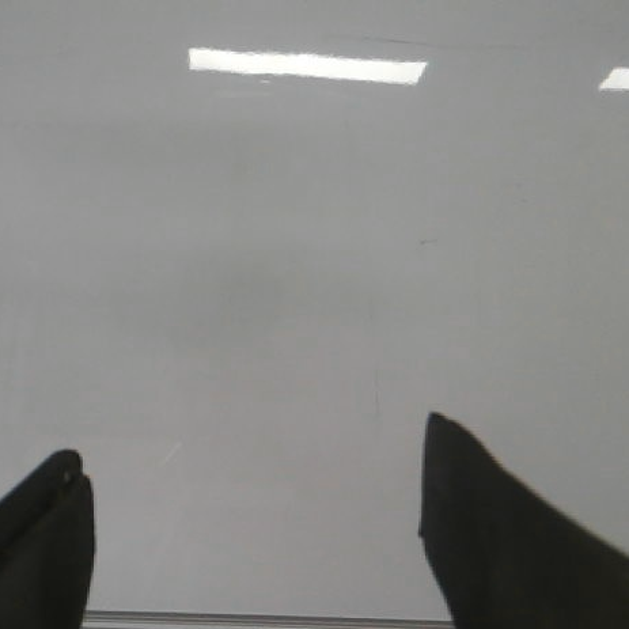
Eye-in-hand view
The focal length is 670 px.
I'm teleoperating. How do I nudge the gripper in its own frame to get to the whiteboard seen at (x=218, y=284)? left by 2.1 cm; down by 4.3 cm; forward by 24.5 cm
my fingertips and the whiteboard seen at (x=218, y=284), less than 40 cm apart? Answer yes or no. yes
